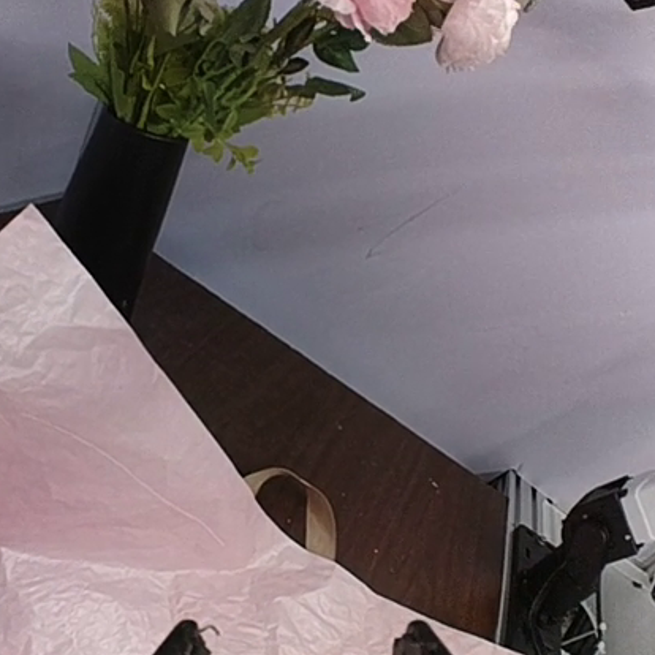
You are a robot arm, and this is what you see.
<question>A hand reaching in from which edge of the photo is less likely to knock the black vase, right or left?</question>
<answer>Right.</answer>
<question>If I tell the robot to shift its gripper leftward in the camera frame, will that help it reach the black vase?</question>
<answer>Yes.</answer>
